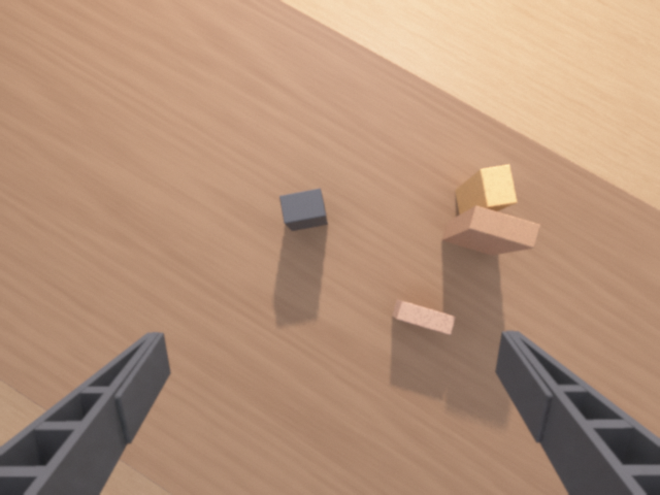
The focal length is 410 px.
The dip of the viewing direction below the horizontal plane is 85°.
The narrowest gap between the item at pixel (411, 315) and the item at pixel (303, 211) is 110 mm.
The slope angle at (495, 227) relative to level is 0°.
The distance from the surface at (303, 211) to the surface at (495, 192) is 174 mm.
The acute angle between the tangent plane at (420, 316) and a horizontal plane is 0°.
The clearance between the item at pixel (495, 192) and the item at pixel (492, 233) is 5 mm.
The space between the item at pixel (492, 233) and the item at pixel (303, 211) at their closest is 124 mm.
